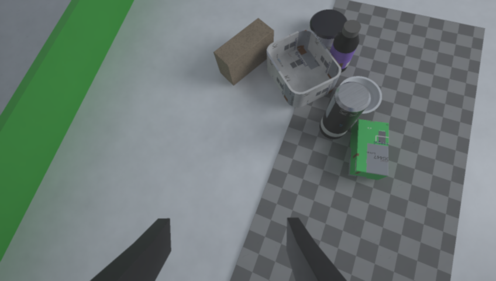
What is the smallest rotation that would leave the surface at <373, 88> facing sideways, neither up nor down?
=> 42 degrees
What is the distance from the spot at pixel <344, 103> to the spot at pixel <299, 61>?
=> 223 mm
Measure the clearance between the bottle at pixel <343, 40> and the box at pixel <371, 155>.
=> 131 mm
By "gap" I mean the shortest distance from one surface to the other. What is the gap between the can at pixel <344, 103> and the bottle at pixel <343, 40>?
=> 106 mm
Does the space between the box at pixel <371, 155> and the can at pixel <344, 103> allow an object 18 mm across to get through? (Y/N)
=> N
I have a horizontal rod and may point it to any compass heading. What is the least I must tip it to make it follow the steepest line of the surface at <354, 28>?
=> 1 degree
